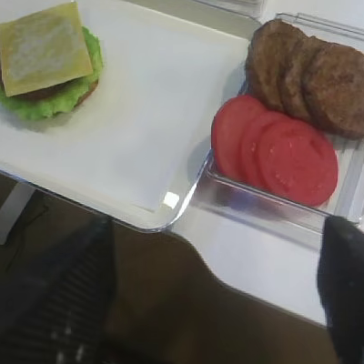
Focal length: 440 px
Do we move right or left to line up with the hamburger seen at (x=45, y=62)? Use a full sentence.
The hamburger seen at (x=45, y=62) is positioned to the gripper's left.
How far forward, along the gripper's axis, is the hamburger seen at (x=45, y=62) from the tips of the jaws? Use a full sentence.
The fingertips would come level with the hamburger seen at (x=45, y=62) after a forward move of 32.6 centimeters.
